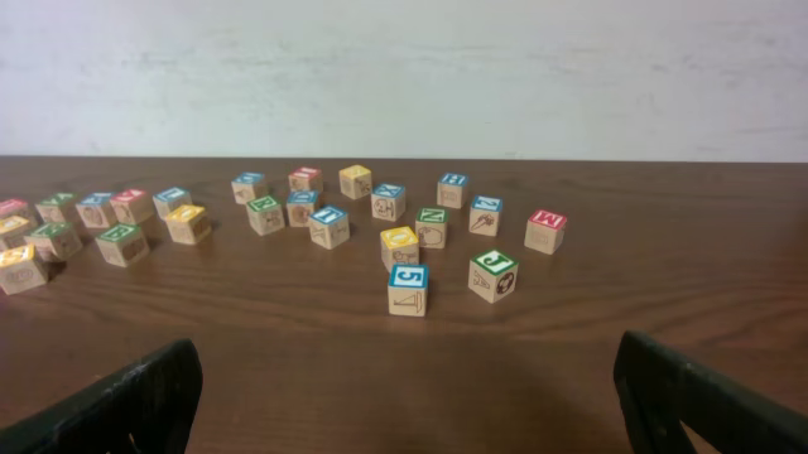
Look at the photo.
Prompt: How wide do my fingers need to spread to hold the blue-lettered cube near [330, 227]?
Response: 40 millimetres

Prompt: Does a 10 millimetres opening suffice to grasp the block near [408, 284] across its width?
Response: no

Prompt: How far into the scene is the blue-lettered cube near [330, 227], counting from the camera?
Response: 410 millimetres

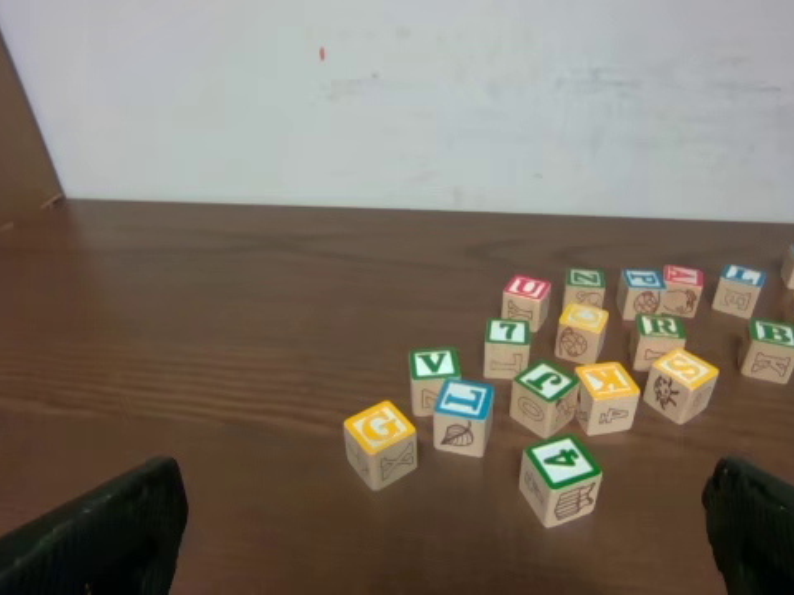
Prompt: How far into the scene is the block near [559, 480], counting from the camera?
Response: 261 millimetres

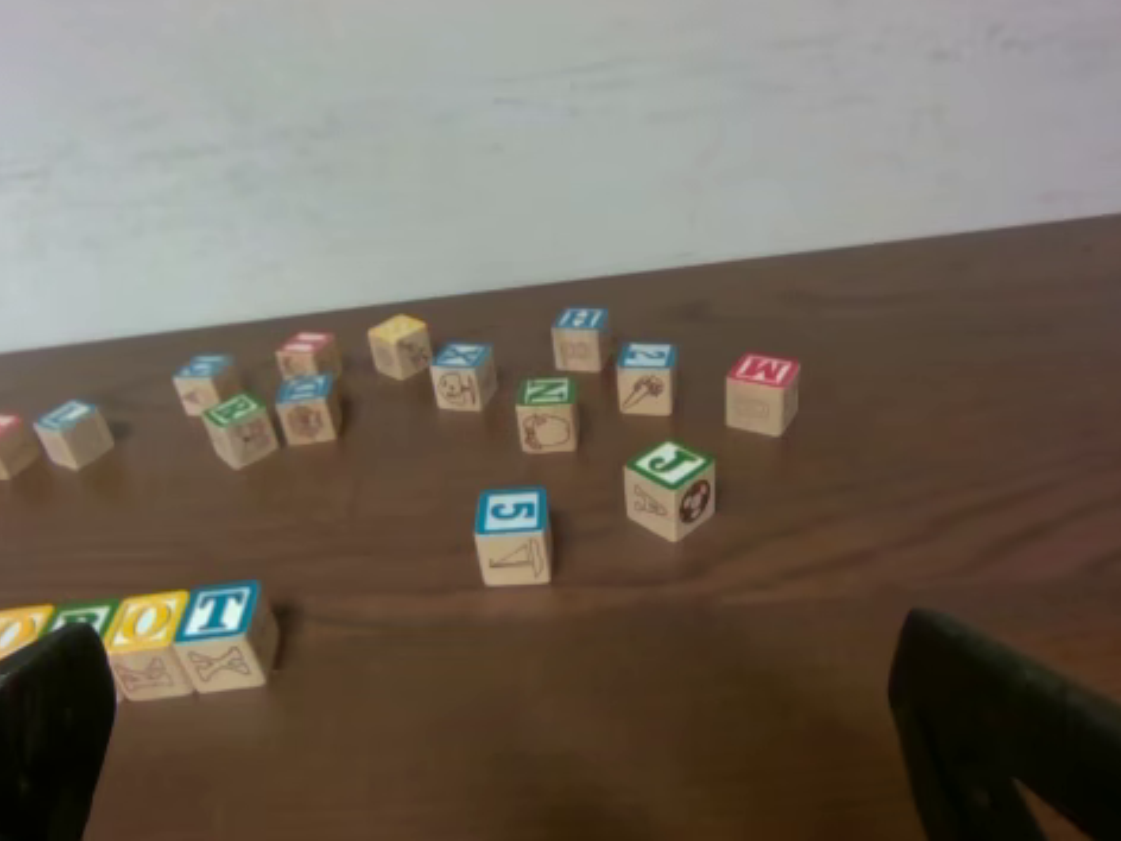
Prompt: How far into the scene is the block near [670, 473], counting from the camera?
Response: 340 millimetres

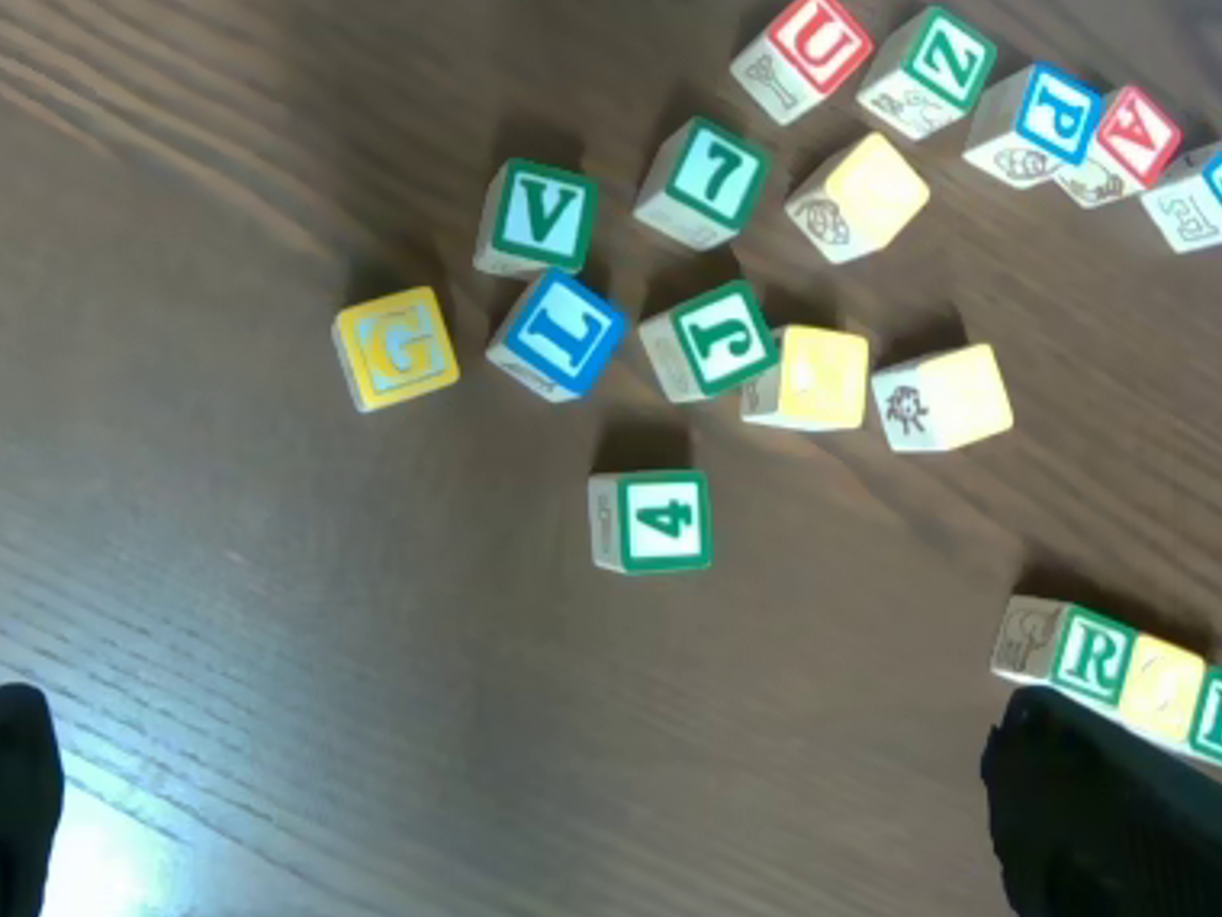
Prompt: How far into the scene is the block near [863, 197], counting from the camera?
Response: 350 millimetres

